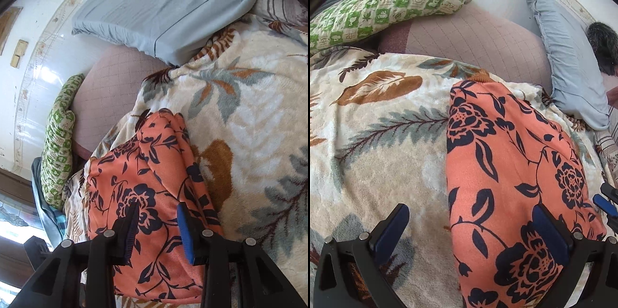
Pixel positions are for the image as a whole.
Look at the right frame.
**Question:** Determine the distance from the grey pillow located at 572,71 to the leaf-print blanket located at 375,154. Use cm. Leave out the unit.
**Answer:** 47.4

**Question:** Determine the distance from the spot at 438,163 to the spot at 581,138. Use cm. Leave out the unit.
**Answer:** 44.8

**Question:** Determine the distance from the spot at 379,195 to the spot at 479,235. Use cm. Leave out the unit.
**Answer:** 9.9

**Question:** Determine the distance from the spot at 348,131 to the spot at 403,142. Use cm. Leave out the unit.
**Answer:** 8.0

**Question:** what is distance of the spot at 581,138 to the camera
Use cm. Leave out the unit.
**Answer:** 35.2

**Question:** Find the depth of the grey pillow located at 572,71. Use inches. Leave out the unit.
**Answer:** 10.6

